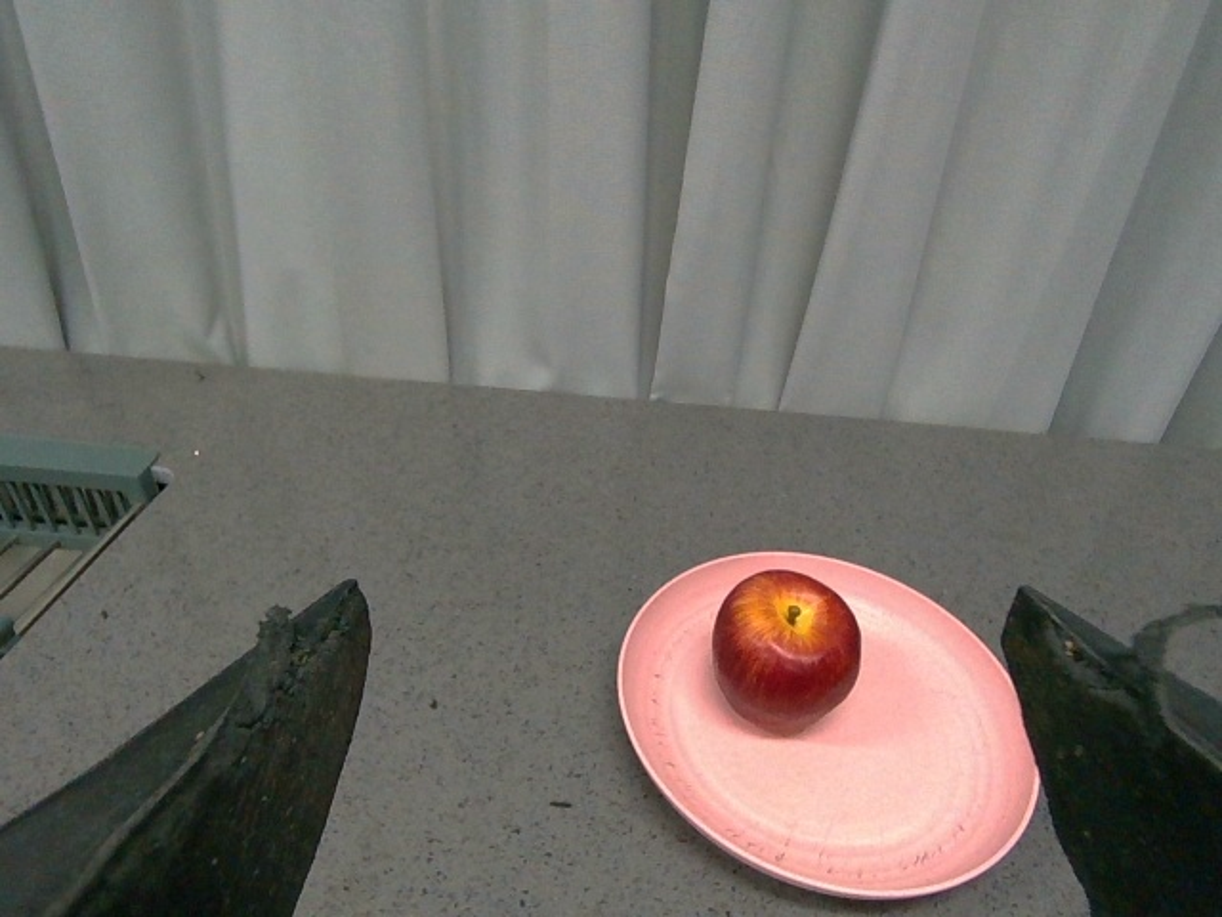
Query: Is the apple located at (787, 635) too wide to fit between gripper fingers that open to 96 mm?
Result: no
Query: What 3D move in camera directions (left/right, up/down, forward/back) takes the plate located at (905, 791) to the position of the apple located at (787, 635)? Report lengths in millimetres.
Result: left 63 mm, up 83 mm, back 2 mm
